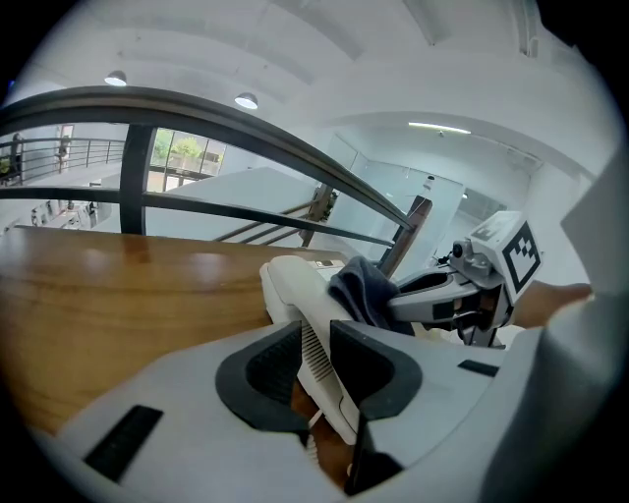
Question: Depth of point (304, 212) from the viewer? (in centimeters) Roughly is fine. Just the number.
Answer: 255

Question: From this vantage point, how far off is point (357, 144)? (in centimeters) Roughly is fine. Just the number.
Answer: 394

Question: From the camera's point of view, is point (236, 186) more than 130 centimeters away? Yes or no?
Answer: Yes

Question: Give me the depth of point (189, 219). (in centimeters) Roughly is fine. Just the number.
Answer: 149

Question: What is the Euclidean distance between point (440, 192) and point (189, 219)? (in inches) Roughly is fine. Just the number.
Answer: 201

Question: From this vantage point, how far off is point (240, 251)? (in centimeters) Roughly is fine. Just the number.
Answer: 31

